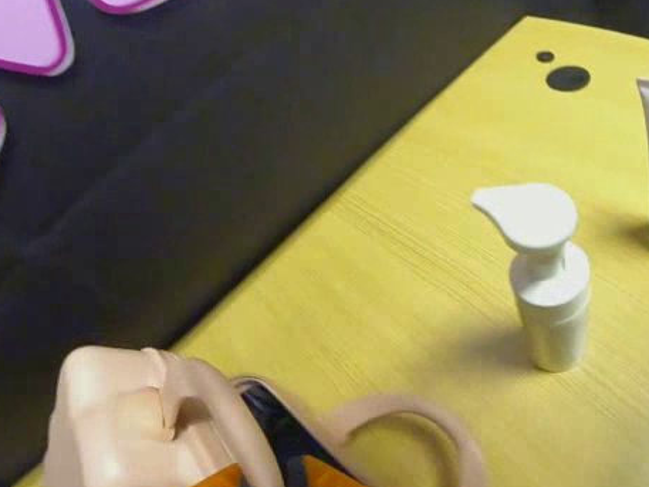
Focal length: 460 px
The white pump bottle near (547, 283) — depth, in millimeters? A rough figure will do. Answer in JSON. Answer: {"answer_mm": 210}
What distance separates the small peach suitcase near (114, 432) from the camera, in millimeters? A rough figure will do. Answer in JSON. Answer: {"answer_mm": 163}
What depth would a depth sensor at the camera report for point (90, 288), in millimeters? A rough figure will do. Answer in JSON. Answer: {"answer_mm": 373}
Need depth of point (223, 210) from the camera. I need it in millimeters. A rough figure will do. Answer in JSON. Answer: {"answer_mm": 429}
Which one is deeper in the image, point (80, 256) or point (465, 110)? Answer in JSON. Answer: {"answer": "point (465, 110)"}
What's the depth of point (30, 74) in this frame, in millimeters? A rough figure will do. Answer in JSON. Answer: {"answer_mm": 244}
